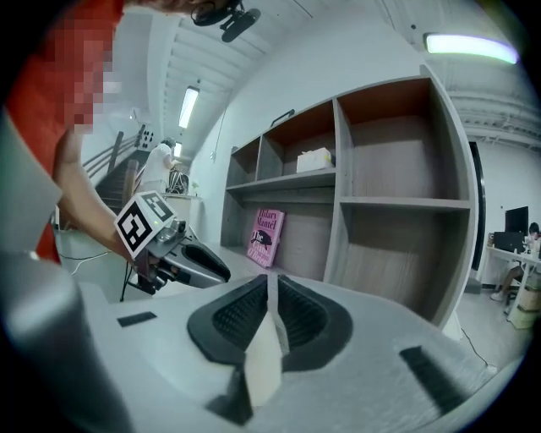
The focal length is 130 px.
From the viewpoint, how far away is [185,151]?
3.452m

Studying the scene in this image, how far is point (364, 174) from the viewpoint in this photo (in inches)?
12.27

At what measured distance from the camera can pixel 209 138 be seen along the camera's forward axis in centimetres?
206.2

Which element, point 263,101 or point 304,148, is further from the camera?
point 263,101

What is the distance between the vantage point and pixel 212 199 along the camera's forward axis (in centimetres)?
140.3

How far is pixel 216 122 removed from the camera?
5.920 ft

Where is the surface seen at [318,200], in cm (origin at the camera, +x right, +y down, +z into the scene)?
(15.2, -4.0, 41.1)

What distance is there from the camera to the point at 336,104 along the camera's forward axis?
247 millimetres

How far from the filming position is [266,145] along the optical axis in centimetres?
49.4

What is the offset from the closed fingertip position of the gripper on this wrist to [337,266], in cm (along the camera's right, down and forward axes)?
(16.5, 7.9, 17.1)

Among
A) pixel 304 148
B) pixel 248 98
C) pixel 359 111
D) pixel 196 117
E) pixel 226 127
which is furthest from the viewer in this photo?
pixel 196 117

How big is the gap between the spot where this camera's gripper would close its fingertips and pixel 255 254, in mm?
482

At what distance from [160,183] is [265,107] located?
1608 millimetres

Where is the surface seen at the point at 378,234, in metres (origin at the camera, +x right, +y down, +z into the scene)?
(0.279, 0.058, 0.278)

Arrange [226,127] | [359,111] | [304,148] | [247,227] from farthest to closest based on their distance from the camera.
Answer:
[226,127] → [247,227] → [304,148] → [359,111]

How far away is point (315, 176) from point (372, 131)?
0.806 ft

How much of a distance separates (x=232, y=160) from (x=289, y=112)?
41.1cm

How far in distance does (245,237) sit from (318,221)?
0.473 m

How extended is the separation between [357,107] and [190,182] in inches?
99.61

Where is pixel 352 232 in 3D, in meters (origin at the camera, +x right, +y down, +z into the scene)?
(0.230, 0.056, 0.328)

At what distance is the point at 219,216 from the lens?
3.871ft

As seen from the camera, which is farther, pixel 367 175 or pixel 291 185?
pixel 291 185

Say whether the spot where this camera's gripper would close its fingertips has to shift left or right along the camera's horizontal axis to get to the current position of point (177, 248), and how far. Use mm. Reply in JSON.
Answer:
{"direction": "left", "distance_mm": 147}

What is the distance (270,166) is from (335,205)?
1.144 feet

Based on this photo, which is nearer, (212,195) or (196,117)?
(212,195)

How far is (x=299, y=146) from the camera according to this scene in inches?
19.45

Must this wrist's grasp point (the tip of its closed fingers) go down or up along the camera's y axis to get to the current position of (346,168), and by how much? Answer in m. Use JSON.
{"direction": "up", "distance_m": 0.158}
